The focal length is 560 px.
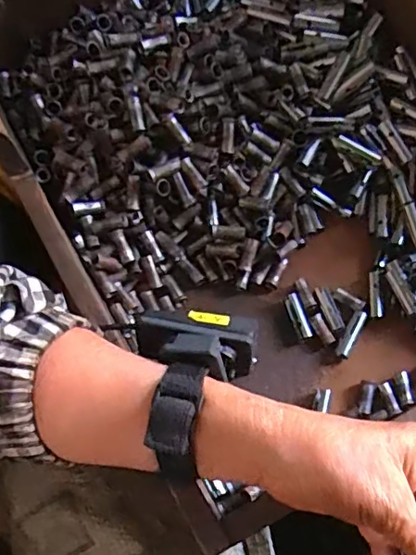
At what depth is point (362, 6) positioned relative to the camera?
0.471 metres

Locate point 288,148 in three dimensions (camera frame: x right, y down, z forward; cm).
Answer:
(6.5, -9.8, 44.7)

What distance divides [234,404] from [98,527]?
16.9 cm

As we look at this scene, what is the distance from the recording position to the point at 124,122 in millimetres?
431

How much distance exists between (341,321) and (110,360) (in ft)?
0.598

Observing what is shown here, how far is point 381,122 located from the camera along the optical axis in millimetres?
439

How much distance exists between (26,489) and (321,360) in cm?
23.2

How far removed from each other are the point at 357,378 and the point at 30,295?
232mm

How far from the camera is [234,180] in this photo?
436 mm

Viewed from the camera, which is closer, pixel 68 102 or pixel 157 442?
pixel 157 442

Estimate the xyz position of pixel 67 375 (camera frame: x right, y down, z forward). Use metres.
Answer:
(-0.074, 0.054, 0.306)

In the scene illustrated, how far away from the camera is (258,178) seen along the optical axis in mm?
439

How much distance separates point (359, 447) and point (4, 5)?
0.436 m

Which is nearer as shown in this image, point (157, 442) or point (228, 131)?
point (157, 442)

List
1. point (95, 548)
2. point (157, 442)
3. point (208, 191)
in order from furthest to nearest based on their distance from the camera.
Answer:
point (208, 191) → point (95, 548) → point (157, 442)

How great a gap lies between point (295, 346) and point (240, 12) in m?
0.276

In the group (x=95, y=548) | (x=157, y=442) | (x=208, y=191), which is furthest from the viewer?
(x=208, y=191)

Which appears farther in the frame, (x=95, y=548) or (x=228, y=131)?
(x=228, y=131)

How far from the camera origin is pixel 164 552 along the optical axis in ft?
1.237

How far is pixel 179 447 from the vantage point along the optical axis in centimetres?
28.1

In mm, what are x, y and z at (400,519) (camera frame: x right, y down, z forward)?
(95, 120, 258)

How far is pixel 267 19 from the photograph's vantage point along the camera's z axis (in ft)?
1.556

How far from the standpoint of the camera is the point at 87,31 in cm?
49.4
